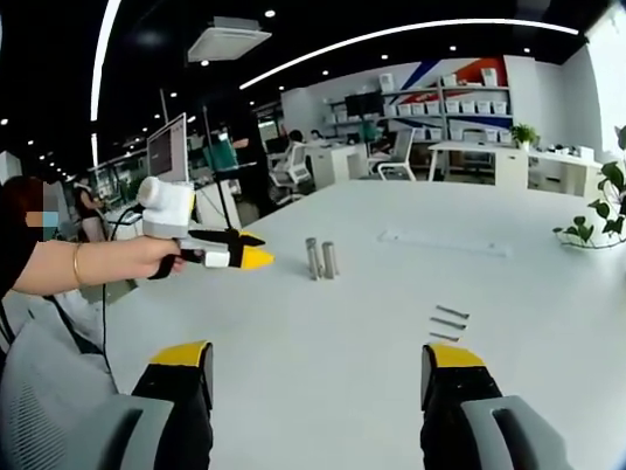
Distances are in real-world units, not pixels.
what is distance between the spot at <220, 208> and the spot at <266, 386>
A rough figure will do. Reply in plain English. Around 2132 mm, point to point.
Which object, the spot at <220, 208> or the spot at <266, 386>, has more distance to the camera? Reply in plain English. The spot at <220, 208> is deeper.
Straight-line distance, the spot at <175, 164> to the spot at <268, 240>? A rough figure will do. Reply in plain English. About 436 mm, straight-line.
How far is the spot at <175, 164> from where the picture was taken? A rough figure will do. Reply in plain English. Approximately 726 mm.
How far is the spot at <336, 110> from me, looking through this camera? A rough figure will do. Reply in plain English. Estimated at 5814 mm.
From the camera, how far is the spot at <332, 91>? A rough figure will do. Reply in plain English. The spot at <332, 91> sits about 5687 mm away.
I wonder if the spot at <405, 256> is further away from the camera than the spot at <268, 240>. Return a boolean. false
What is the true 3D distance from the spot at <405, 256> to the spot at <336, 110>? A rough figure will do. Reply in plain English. Close to 6280 mm.
